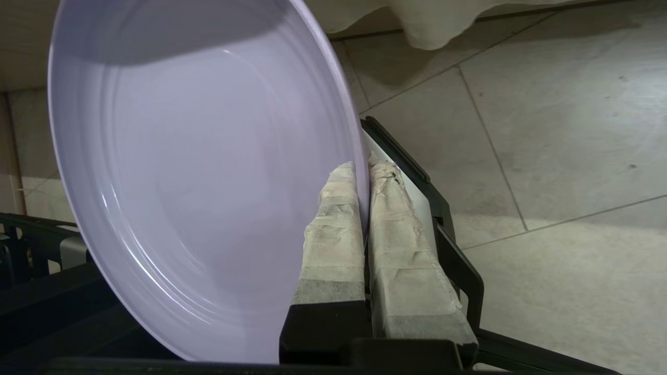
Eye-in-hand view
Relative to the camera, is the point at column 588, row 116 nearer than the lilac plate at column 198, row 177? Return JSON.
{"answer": false}

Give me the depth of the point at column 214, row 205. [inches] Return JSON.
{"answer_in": 8}

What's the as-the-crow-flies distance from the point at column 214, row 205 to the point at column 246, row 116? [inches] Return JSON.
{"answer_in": 2}

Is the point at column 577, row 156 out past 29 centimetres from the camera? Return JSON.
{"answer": true}

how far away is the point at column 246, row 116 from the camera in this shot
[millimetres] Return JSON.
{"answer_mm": 172}

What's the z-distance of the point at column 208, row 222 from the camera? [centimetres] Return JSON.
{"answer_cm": 20}

